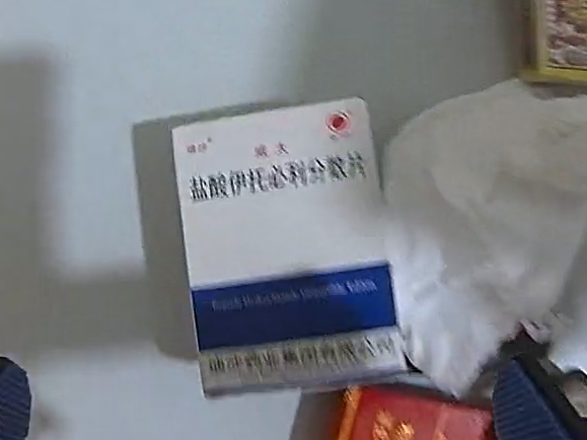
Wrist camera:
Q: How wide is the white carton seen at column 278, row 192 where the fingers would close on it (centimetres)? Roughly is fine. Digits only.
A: 6
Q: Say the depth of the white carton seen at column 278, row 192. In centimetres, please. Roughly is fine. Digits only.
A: 18
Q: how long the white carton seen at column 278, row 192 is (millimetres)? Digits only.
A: 81
